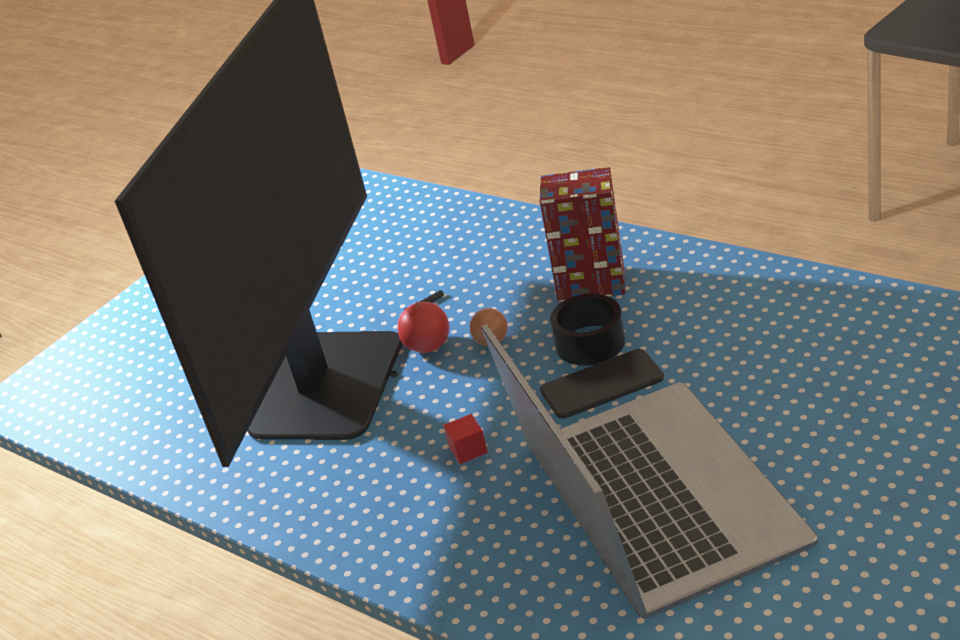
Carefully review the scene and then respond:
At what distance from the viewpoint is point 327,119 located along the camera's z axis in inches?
69.32

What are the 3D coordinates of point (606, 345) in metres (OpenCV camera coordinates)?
(0.164, 0.033, 1.673)

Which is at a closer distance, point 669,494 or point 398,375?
point 669,494

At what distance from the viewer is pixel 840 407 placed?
60.44 inches

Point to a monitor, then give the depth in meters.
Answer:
(260, 242), 1.551 meters

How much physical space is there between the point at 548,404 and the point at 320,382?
1.055 ft

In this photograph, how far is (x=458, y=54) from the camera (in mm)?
4131

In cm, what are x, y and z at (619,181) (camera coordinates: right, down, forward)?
(36.1, -35.9, 334.2)

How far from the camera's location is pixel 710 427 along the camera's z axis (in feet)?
5.022

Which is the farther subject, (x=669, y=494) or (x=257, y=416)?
(x=257, y=416)

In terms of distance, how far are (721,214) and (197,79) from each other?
81.57 inches

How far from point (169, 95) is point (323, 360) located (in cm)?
281.5

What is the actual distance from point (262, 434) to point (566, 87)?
2372 mm

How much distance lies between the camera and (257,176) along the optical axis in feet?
5.074

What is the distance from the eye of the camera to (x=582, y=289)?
5.894ft

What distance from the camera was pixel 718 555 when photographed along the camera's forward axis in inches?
53.84

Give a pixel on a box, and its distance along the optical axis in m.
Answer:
[582,233], 1.742 m

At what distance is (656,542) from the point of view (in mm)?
1399

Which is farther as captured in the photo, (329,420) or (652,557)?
(329,420)
